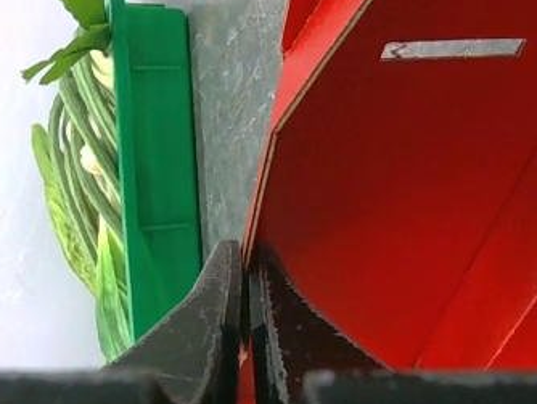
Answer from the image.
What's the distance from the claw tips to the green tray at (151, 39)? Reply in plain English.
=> Something like 37.0 centimeters.
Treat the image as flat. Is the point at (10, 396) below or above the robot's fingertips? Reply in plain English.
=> In the image, the point at (10, 396) is below the robot's fingertips.
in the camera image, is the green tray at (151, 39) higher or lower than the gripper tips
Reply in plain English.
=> The green tray at (151, 39) is higher in the camera image.
